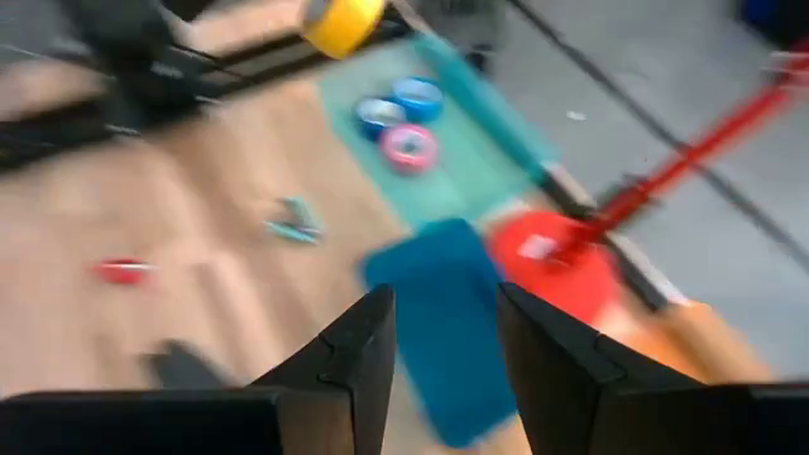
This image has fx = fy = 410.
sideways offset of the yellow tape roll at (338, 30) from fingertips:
2.2 inches to the left
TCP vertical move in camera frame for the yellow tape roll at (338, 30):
up
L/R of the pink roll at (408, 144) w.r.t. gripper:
left
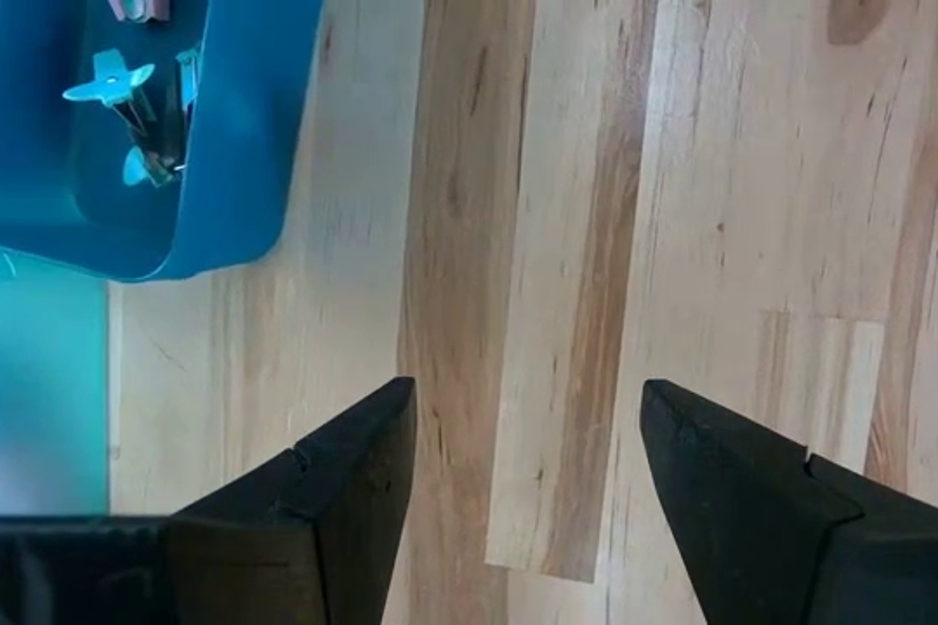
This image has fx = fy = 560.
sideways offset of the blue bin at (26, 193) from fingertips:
8.2 inches to the left
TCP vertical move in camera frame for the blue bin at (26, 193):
up
